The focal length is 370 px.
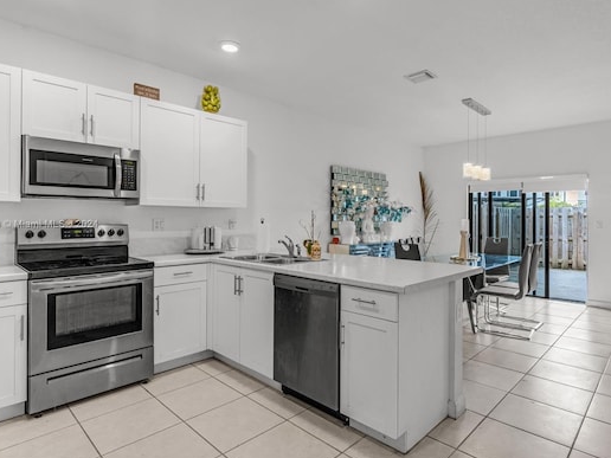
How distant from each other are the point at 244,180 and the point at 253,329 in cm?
160

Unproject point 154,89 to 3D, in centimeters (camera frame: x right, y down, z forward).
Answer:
(-135, -126, 343)

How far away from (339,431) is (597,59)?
368 cm

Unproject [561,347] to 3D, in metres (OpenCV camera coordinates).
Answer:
(2.56, 1.18, 3.60)

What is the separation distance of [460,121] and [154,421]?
16.5 feet

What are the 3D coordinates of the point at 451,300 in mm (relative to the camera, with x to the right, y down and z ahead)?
(937, 453, 2341)

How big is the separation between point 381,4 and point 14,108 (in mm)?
2530

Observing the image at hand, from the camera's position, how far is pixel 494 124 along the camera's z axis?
5.35m

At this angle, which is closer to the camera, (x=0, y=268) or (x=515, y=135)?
(x=0, y=268)

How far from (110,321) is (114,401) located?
0.54 metres

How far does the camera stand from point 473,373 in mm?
3019

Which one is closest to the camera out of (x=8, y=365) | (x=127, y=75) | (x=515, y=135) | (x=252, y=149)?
(x=8, y=365)

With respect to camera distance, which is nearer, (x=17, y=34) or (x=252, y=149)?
(x=17, y=34)

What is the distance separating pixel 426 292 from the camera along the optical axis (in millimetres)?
2136

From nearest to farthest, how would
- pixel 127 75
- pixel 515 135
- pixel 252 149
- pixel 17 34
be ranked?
pixel 17 34
pixel 127 75
pixel 252 149
pixel 515 135

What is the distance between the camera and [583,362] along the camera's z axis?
3189mm

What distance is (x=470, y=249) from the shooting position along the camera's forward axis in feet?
21.9

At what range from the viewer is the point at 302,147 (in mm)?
4814

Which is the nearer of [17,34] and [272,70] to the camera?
[17,34]

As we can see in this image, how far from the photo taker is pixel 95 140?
2.92 meters

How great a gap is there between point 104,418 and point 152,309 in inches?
30.6

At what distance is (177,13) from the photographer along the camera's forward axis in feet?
8.64

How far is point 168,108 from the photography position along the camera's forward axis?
3.30m
